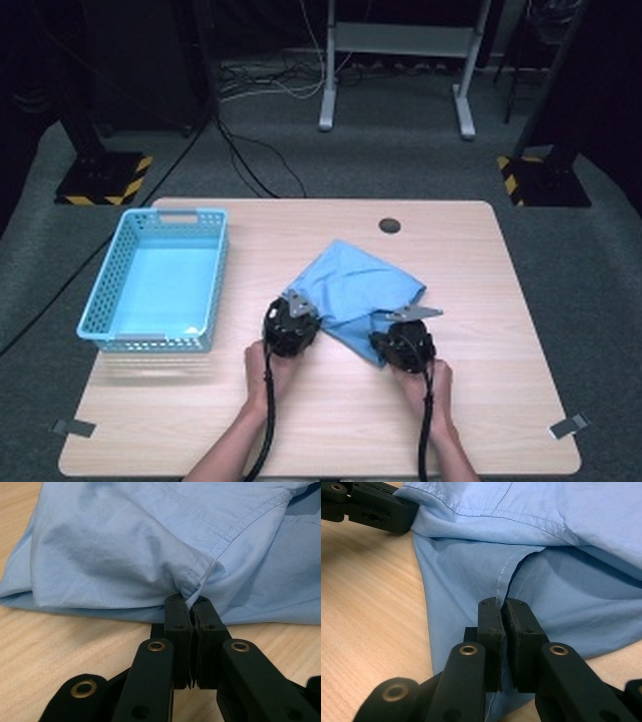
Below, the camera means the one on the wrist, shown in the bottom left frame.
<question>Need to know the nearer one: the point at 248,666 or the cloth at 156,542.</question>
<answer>point at 248,666</answer>
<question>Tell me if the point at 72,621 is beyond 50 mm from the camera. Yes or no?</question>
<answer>yes</answer>
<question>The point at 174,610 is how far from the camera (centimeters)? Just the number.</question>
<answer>8.6</answer>
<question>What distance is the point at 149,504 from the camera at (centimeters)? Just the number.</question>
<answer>12.4</answer>
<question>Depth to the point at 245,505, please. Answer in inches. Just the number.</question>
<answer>5.0</answer>
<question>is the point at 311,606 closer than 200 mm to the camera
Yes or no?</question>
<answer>yes</answer>
